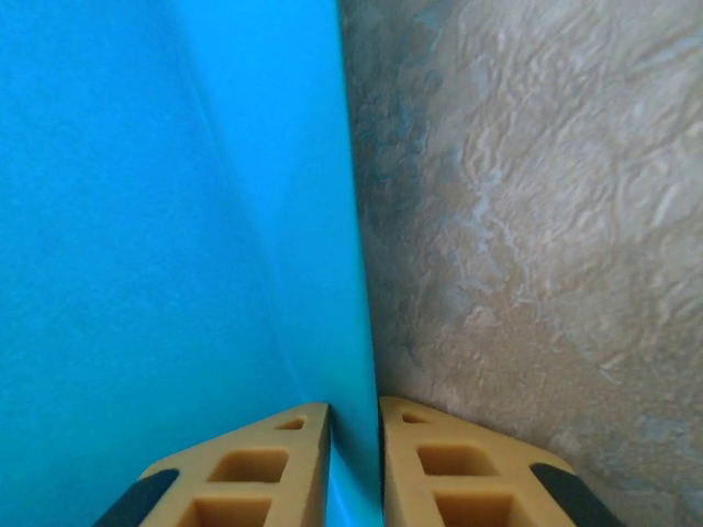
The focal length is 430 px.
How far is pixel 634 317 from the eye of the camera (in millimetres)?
56

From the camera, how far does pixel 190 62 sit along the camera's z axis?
0.09 metres

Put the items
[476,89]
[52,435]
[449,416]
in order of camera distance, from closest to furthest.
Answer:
[476,89] → [449,416] → [52,435]

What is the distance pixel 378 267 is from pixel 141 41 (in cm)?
7.3

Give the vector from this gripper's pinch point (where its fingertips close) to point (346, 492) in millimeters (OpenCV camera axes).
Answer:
(-1, 20, 6)

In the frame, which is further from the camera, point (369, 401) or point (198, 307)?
point (198, 307)

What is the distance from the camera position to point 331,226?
2.89 inches

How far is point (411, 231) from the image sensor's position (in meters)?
0.07

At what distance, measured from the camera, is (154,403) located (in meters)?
0.10

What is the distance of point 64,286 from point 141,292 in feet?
0.06

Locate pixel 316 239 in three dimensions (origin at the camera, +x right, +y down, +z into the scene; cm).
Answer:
(-0.5, -0.4, 7.8)

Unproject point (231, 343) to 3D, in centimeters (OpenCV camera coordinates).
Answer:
(-2.8, 2.0, 10.5)

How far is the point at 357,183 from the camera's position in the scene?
7.9cm

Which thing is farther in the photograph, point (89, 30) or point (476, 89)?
point (89, 30)

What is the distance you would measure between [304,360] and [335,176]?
4.7 centimetres

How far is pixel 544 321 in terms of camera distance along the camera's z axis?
64 millimetres

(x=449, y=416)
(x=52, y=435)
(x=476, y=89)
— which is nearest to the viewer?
(x=476, y=89)

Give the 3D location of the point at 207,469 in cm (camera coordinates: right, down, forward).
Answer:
(-2.1, 3.2, 6.5)

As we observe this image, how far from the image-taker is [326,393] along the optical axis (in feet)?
0.30

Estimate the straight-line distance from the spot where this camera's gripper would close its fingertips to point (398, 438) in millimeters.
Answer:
23

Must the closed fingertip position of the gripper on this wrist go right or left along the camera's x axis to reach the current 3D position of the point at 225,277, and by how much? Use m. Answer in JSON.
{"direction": "left", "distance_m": 0.030}

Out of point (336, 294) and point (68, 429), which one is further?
point (68, 429)

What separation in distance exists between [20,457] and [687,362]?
0.437ft

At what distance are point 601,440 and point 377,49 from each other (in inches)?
2.74

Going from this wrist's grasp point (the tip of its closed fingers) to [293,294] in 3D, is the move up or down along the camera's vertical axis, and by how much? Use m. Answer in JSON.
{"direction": "up", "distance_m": 0.027}

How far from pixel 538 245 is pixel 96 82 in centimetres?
9.6

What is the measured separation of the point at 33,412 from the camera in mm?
100
